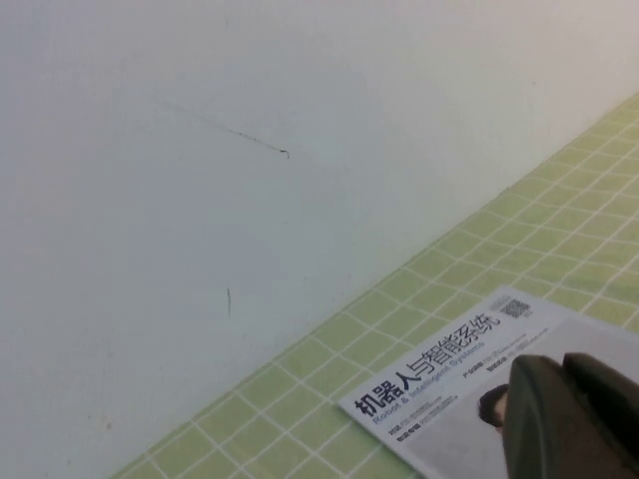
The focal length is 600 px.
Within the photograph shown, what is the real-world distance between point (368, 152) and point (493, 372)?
0.263 metres

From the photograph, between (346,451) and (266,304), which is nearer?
(346,451)

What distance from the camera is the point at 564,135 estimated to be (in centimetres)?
87.5

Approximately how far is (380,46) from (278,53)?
0.421 ft

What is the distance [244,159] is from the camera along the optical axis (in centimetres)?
55.1

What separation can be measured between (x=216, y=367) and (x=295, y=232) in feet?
0.512

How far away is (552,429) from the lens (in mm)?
83

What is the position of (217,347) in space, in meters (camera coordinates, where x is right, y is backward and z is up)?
(-0.096, -0.590, -0.098)

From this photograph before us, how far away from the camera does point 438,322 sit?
607mm

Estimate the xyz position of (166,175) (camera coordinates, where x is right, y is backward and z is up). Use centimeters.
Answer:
(-12.6, -50.8, 6.1)

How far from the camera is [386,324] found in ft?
2.064

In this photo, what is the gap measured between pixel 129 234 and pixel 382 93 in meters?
0.302

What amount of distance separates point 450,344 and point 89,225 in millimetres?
337

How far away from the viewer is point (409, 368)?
55.5 centimetres

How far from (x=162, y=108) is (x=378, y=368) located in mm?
303

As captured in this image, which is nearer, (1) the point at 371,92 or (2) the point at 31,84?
(2) the point at 31,84

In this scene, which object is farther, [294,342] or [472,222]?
[472,222]

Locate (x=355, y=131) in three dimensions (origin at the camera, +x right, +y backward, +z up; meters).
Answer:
(0.042, -0.626, 0.121)

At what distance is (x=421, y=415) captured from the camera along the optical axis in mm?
500

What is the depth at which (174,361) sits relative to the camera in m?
0.564

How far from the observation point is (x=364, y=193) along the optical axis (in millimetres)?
658

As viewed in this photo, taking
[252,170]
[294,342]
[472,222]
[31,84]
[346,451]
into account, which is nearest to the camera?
[31,84]

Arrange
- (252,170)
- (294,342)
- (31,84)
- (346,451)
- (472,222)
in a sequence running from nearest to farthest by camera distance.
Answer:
(31,84), (346,451), (252,170), (294,342), (472,222)
